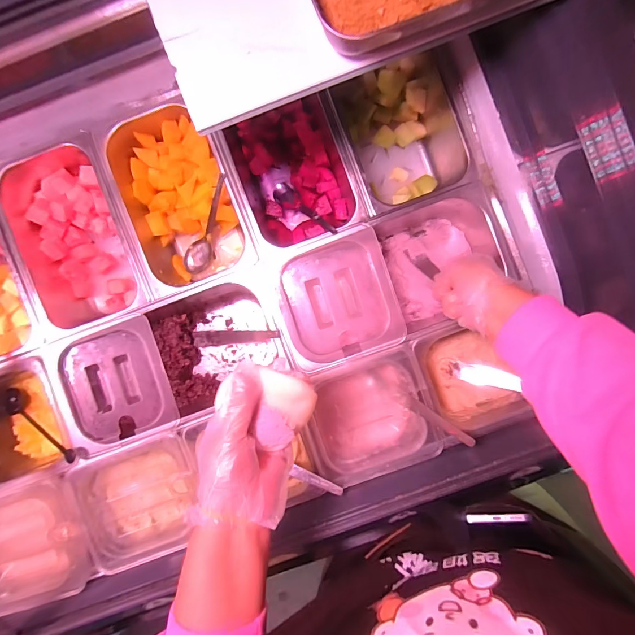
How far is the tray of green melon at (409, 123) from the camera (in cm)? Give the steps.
Edges: (393, 60), (441, 193)
Real size across the view ≈ 21.3 cm
Apparent size = √((441 − 393)² + (193 − 60)²) = 141 px
Focal length ≈ 360 px
Distance = focal length × real size ÷ apparent size = 360 × 21.3 ÷ 141 = 54.4 cm
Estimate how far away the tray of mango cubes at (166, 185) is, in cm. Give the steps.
Edges: (147, 112), (211, 275)
Real size across the view ≈ 27.2 cm
Apparent size = √((211 − 147)² + (275 − 112)²) = 175 px
Distance = focal length × real size ÷ apparent size = 360 × 27.2 ÷ 175 = 56.0 cm
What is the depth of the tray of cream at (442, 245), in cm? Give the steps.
Edges: (407, 208), (444, 320)
Real size across the view ≈ 17.6 cm
Apparent size = √((444 − 407)² + (320 − 208)²) = 118 px
Distance = focal length × real size ÷ apparent size = 360 × 17.6 ÷ 118 = 53.7 cm
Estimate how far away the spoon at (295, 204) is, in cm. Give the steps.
Edges: (279, 183), (333, 234)
Real size across the view ≈ 11.3 cm
Apparent size = √((333 − 279)² + (234 − 183)²) = 74 px
Distance = focal length × real size ÷ apparent size = 360 × 11.3 ÷ 74 = 55.0 cm
